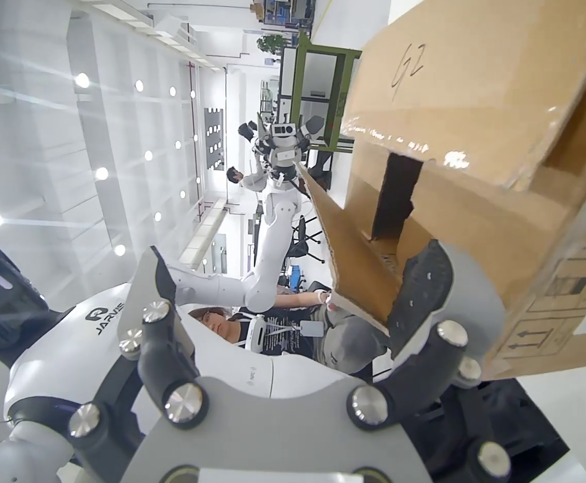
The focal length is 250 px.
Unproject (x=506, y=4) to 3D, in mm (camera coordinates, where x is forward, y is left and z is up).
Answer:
(107, -109, 120)

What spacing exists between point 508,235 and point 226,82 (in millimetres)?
7558

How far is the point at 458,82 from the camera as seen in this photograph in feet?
0.429

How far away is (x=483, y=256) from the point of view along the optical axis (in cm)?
13.8

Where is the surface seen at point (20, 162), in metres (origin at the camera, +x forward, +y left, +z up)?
(3.194, 4.007, 1.160)

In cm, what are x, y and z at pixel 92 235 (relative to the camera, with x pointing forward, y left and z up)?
(436.9, 376.2, 10.8)

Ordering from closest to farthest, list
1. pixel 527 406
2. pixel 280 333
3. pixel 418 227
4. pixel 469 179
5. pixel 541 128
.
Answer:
1. pixel 541 128
2. pixel 469 179
3. pixel 418 227
4. pixel 527 406
5. pixel 280 333

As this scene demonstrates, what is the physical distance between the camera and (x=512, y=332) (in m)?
0.125

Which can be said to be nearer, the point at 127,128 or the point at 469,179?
the point at 469,179

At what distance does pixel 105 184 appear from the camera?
4.464m

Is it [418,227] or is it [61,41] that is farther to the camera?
[61,41]

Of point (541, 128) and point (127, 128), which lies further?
point (127, 128)

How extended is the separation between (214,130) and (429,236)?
291.53 inches

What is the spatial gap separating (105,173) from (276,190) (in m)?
5.351

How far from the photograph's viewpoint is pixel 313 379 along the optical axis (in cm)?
49.9

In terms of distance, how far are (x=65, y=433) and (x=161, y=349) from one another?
454 millimetres

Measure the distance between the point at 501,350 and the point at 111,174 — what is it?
580.7cm

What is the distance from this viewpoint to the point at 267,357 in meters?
0.535

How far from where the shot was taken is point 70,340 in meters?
0.369

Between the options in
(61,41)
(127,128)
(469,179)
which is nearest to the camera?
(469,179)

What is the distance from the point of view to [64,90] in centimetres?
361.9

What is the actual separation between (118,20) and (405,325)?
6.666 m

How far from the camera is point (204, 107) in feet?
21.074
